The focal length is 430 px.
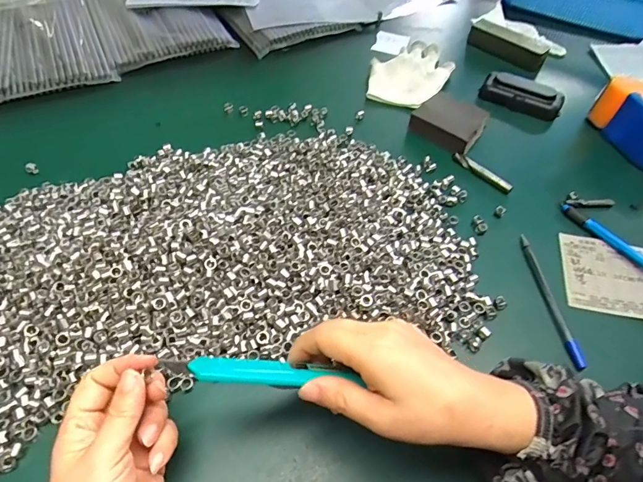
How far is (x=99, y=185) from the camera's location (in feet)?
1.527

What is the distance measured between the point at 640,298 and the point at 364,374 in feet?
1.079

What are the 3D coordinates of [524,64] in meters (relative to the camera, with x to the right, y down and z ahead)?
(0.323, -0.280, 0.679)

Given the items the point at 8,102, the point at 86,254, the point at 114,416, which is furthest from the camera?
the point at 8,102

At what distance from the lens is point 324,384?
0.259 m

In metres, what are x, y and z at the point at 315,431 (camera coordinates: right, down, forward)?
(-0.005, 0.148, 0.331)

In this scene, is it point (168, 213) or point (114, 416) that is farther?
point (168, 213)

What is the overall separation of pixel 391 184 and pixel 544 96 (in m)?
0.288

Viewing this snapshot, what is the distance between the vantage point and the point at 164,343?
1.166 ft

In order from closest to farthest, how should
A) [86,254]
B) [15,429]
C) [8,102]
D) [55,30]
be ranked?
[15,429], [86,254], [8,102], [55,30]

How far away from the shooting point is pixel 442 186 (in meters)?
0.497

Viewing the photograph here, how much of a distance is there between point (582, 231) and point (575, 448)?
0.299 m

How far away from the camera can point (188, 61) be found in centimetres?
64.5

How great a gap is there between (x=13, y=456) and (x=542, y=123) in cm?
69.6

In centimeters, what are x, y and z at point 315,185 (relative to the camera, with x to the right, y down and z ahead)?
(-0.6, -6.1, 46.4)

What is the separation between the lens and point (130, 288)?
0.378 meters

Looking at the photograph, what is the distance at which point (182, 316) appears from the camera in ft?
1.206

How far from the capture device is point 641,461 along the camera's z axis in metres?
0.252

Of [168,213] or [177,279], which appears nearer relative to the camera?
[177,279]

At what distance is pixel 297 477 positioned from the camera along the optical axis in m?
0.313

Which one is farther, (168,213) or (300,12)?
(300,12)

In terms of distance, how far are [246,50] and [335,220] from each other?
0.393m

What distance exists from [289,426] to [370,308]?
0.117 metres
